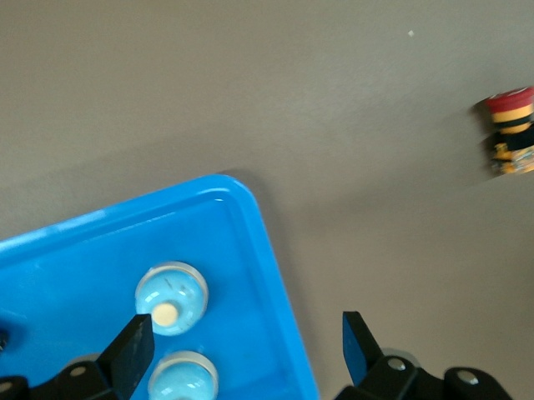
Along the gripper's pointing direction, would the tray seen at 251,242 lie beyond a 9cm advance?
Yep
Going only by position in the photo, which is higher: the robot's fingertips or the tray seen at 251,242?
The tray seen at 251,242
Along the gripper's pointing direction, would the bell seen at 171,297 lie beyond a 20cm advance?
Nope
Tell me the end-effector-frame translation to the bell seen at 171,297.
Left 72mm; down 36mm; forward 110mm
